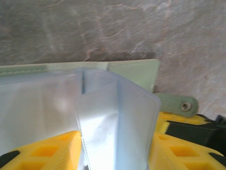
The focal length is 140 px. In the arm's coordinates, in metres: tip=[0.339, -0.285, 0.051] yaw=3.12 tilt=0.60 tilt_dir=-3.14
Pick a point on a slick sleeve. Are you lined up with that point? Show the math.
Slick sleeve: pixel (116, 106)
Going straight down, the gripper lands at: (103, 126)
Error right in the image ≈ 0.013 m
Error up in the image ≈ 0.012 m
Image right, in the arm's axes = (cos(yaw), sin(yaw)) = (cos(3.12), sin(3.12)) = (-1.000, 0.022)
Image up, in the arm's axes = (-sin(yaw), cos(yaw)) = (-0.022, -1.000)
Move = error right × image right + error up × image up = 0.013 × (-1.000, 0.022) + 0.012 × (-0.022, -1.000) = (-0.013, -0.012) m
New position = tip + move = (0.339, -0.285) + (-0.013, -0.012) = (0.326, -0.297) m
Distance to move = √((-0.013)² + (-0.012)²) = 0.018 m
Lined up (within 0.02 m)? 0.018 < 0.02, so yes
